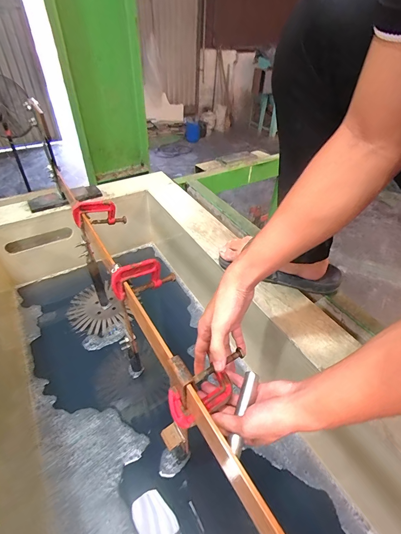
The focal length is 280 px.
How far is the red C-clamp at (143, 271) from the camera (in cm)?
49.9
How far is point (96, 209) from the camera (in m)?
0.646
